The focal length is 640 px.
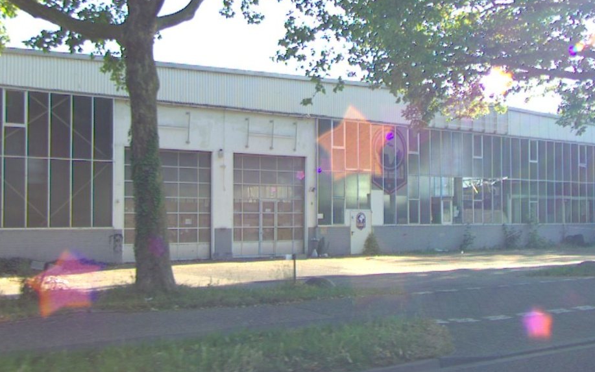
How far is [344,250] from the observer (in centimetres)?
3053

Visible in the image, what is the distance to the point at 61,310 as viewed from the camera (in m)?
8.09

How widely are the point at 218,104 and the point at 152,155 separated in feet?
58.1

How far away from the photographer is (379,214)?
3287cm

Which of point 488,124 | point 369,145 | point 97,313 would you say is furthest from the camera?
point 488,124

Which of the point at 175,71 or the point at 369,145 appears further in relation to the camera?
the point at 369,145

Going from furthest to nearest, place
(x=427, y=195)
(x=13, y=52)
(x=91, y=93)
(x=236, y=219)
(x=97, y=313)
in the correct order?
(x=427, y=195) → (x=236, y=219) → (x=91, y=93) → (x=13, y=52) → (x=97, y=313)

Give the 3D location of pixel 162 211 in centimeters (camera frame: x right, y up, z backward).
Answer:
(-222, -39, -1032)

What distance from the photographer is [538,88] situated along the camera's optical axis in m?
27.3

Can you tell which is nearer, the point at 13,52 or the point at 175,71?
the point at 13,52

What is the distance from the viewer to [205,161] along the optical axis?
89.7 ft

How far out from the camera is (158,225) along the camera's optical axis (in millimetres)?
10062

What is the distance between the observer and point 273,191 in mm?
29615

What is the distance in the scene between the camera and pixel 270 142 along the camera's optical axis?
29.2 meters

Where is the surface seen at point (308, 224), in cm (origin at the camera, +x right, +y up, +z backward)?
(49, -173, -3031)

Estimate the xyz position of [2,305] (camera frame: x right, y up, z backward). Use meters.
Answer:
(-4.24, -1.65, -8.84)

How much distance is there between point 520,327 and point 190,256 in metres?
18.9

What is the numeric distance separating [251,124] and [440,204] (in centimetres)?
1240

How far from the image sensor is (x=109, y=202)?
80.5ft

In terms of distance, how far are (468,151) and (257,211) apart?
46.7ft

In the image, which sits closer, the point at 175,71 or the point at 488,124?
the point at 175,71

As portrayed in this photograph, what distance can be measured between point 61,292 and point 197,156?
17.7 m

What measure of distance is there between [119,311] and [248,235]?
20.2 m
